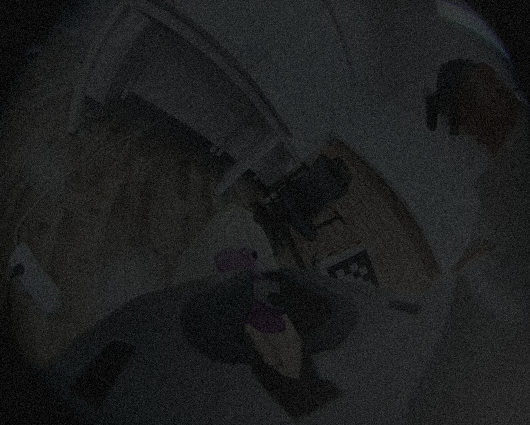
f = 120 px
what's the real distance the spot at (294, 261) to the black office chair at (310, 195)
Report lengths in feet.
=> About 2.7 ft
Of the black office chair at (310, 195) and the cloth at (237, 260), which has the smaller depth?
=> The cloth
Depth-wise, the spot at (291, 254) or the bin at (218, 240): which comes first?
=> The bin at (218, 240)
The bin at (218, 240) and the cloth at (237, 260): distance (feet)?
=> About 0.3 ft
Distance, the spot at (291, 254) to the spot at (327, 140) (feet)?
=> About 5.7 ft
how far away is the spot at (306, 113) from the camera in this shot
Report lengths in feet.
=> About 4.4 ft
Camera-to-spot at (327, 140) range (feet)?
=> About 5.5 ft
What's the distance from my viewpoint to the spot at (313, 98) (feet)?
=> About 3.9 ft
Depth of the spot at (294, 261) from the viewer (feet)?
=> About 4.8 ft
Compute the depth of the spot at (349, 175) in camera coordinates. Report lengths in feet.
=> About 3.9 ft
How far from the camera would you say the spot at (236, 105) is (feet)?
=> About 3.5 ft
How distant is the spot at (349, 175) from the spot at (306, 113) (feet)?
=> About 3.1 ft
